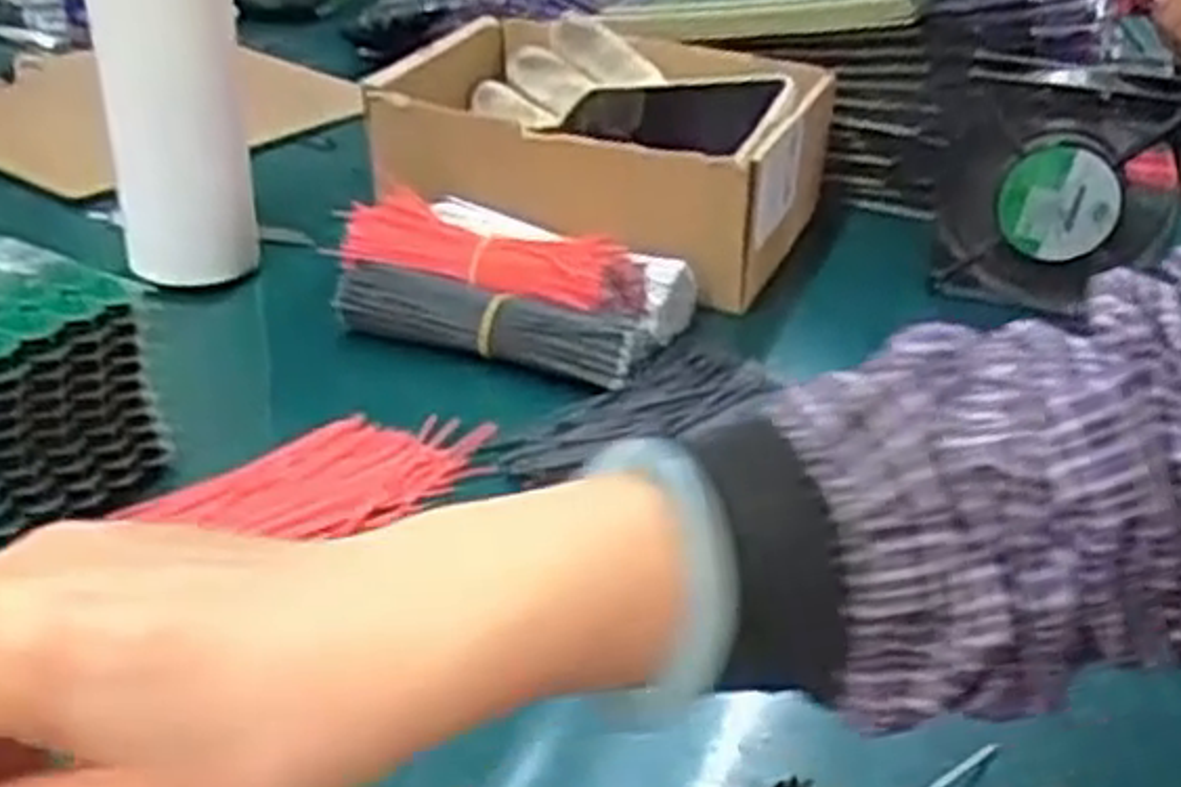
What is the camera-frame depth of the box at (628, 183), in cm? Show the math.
Edge pixels: (363, 100), (821, 198)
Actual size parallel to the image plane ≈ 26.1 cm
Size in the image = √((821 − 363)² + (198 − 100)²) = 468 px
Focal length ≈ 1340 px
Distance = focal length × actual size / size in the image = 1340 × 26.1 / 468 = 74.7 cm
